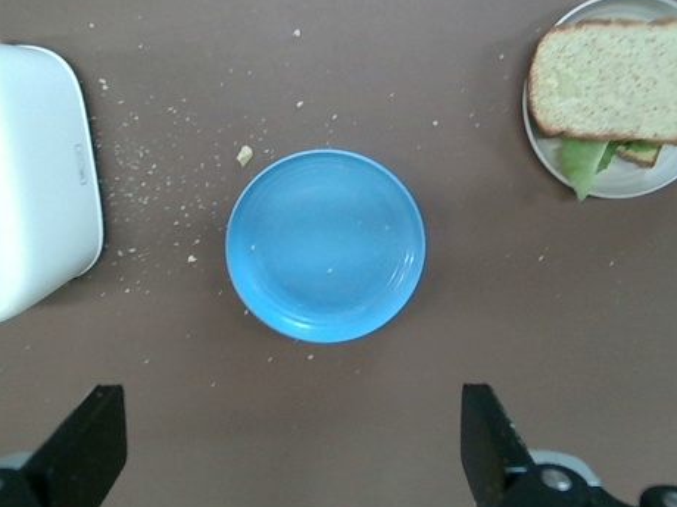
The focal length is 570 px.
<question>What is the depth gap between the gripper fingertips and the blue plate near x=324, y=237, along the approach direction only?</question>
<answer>Looks like 0.420 m.</answer>
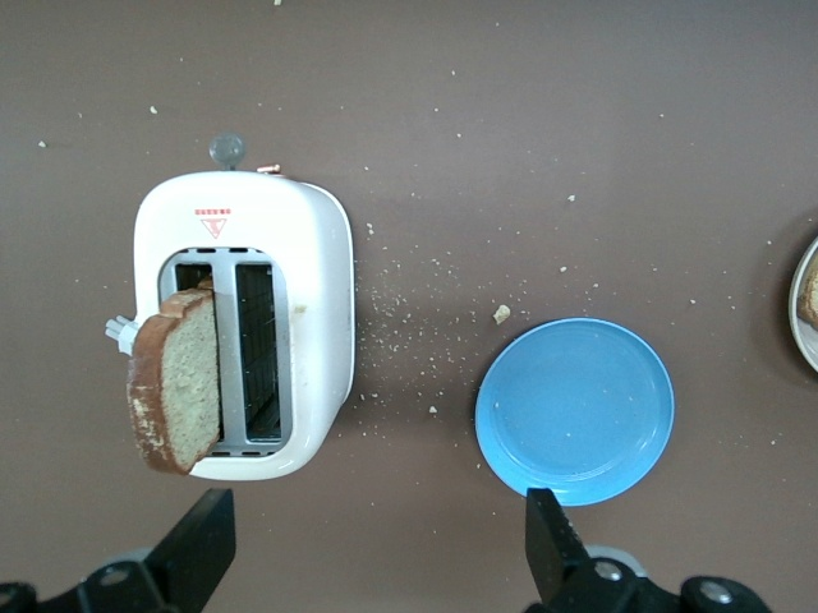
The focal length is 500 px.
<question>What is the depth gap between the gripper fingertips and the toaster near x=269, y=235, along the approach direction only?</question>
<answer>Looks like 0.173 m.</answer>
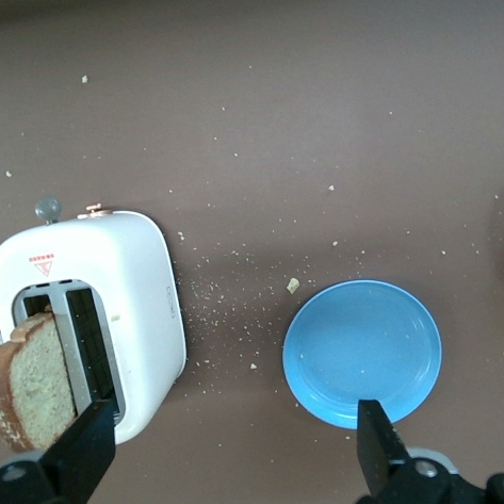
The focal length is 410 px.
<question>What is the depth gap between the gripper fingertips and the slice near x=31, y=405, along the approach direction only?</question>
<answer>Looks like 0.167 m.</answer>
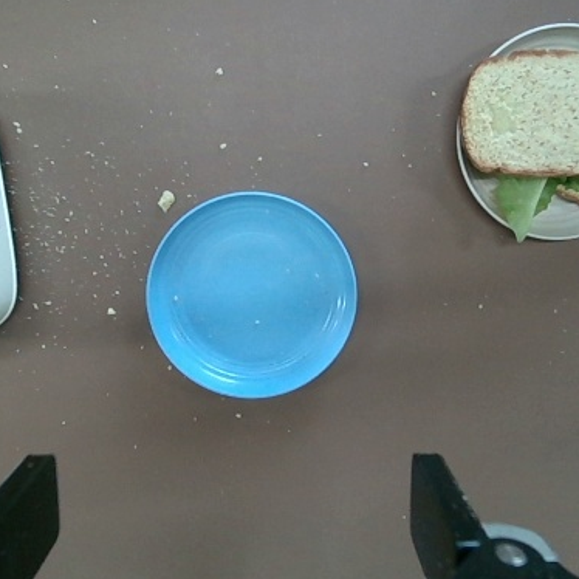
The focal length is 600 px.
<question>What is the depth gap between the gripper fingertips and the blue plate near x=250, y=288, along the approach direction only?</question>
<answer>Looks like 0.420 m.</answer>
